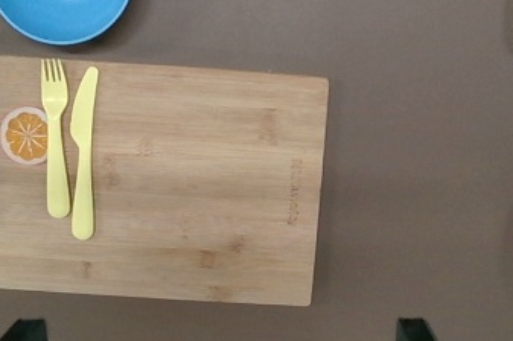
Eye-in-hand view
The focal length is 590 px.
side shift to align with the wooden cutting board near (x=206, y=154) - Left 45 mm.
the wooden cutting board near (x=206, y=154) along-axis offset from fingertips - 425 mm.
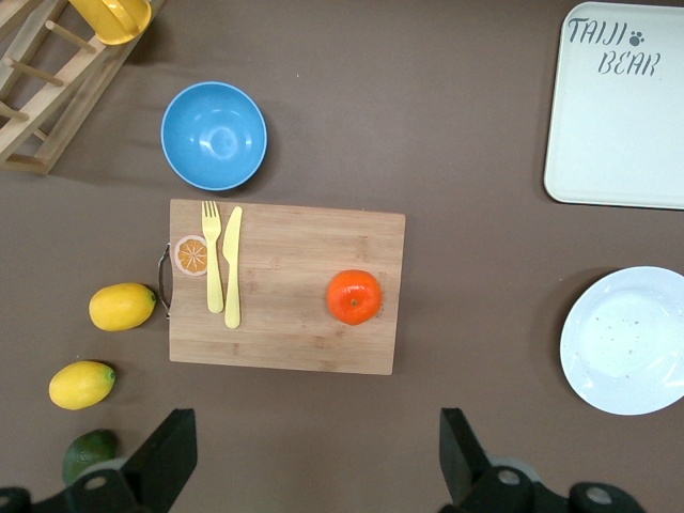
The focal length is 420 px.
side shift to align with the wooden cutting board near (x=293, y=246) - Left 64 mm.
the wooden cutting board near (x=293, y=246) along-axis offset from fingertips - 424 mm.
